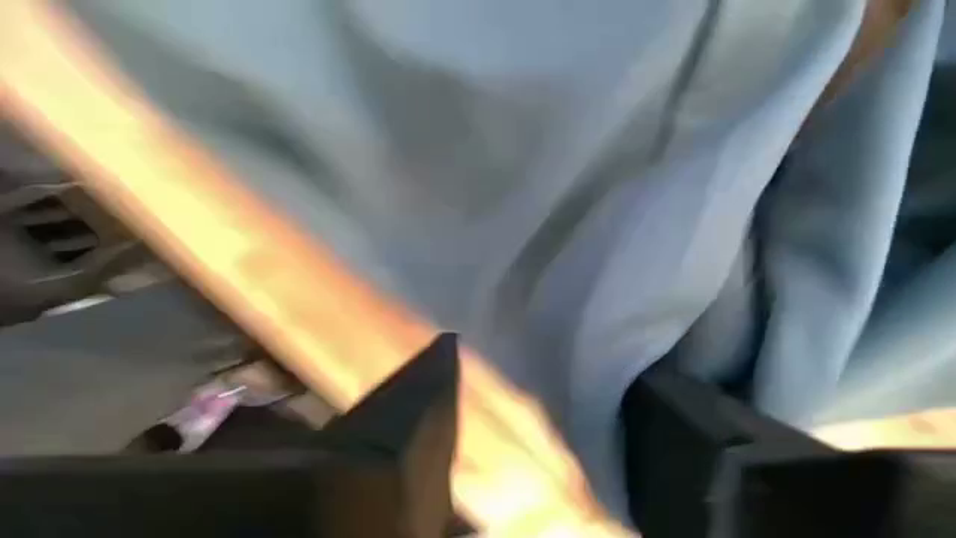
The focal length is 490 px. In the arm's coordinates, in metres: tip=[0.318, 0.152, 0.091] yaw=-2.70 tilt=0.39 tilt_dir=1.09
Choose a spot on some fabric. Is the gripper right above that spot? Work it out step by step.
Fabric: at (523, 150)
Where the gripper would land: (593, 184)
Error right in the image ~ -0.026 m
Error up in the image ~ 0.012 m
Image right, in the arm's axes = (cos(yaw), sin(yaw)) = (cos(-2.70), sin(-2.70)) = (-0.904, -0.427)
Image up, in the arm's axes = (-sin(yaw), cos(yaw)) = (0.427, -0.904)
Move = error right * image right + error up * image up = -0.026 * (-0.904, -0.427) + 0.012 * (0.427, -0.904) = (0.029, 0.000) m
Target = tip + move = (0.318, 0.152) + (0.029, 0.000) = (0.347, 0.152) m
Distance to move = sqrt(0.029**2 + 0.000**2) = 0.029 m
Lined up (within 0.02 m)? 0.029 >= 0.02, so no
